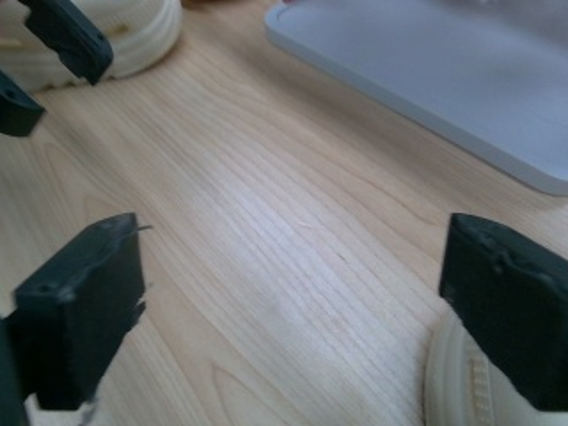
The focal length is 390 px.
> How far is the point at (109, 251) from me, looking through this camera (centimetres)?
7.5 centimetres
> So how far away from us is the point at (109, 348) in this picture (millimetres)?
74 millimetres
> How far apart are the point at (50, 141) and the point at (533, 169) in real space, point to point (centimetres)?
29.0 centimetres
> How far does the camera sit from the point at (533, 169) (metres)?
0.208 metres
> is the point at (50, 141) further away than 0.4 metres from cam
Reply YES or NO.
NO
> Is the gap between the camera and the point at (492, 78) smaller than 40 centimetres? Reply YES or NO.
YES
